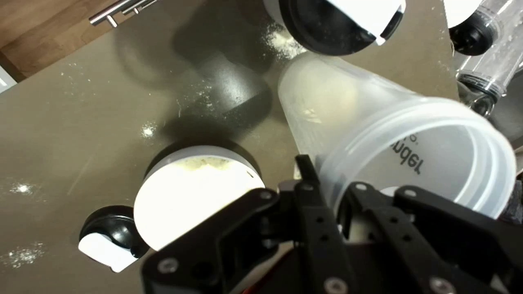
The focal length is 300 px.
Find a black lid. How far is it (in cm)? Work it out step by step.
Location: (474, 34)
Opposite edges: (464, 21), (485, 52)
Size in the image = √((485 - 464)² + (52 - 21)²) = 37 px
Real size ≈ 7.1 cm
Distance = focal length · real size / size in the image = 300 · 7.1 / 37 = 57.6 cm
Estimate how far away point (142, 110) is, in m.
0.369
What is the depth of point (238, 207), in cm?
11.4
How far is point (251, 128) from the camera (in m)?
0.410
